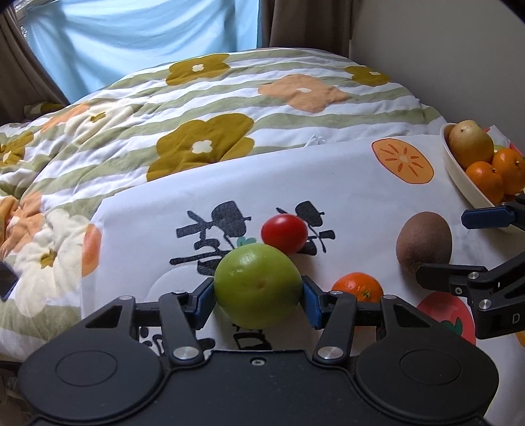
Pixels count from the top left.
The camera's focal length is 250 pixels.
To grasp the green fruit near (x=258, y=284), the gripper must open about 4.5 cm.
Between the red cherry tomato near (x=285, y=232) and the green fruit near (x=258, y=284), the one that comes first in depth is the green fruit.
